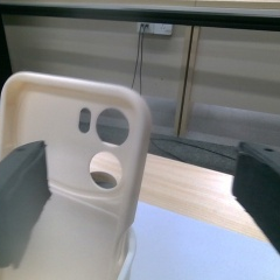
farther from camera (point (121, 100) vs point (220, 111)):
Point (220, 111).
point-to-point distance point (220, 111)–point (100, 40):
0.76 m.
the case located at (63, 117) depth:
0.13 m.
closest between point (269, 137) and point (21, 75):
Point (21, 75).
